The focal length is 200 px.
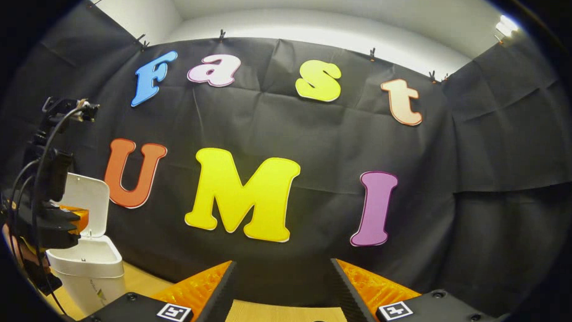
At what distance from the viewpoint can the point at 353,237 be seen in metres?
0.60

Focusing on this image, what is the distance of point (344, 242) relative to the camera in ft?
1.99

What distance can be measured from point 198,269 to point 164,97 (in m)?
0.81

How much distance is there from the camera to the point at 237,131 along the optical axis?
686 millimetres

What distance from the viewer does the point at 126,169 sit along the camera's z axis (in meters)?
0.61

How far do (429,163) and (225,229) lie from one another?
0.88 m

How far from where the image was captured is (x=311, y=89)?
799 mm

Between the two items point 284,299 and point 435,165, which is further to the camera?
point 435,165

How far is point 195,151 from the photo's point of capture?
657 mm

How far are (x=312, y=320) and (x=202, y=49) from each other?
147.1 centimetres

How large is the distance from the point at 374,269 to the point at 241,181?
634 mm

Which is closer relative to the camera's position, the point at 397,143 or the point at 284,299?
the point at 284,299

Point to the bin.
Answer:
(88, 268)

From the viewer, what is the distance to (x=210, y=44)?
80.1cm

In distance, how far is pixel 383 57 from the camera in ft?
3.18

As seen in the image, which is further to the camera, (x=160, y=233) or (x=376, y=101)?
(x=376, y=101)

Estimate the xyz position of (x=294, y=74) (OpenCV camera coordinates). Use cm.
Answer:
(3.7, -44.9, 81.7)

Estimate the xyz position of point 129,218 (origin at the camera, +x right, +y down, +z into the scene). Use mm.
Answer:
(-620, 242, 564)
